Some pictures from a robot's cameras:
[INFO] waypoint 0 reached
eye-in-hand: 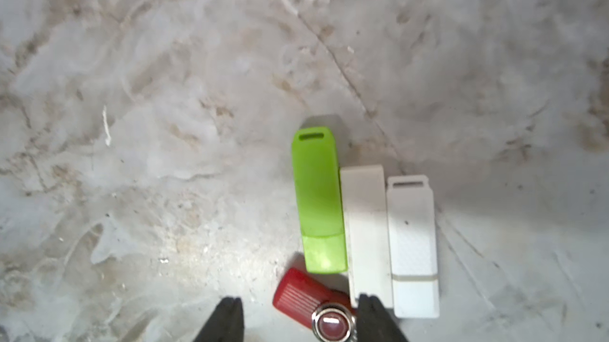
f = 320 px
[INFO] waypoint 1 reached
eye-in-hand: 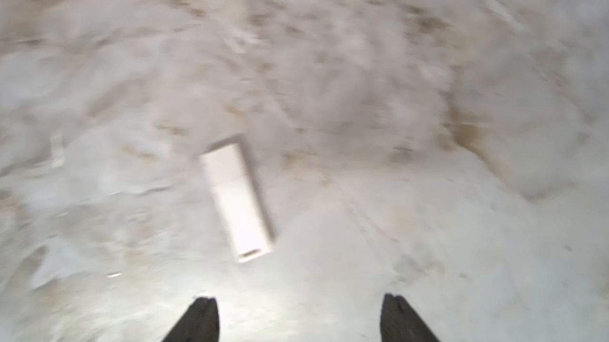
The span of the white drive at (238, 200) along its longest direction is 5.7 cm.
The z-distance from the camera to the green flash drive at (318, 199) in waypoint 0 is 13.3 cm.
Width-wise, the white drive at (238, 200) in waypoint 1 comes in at 2.1 cm.
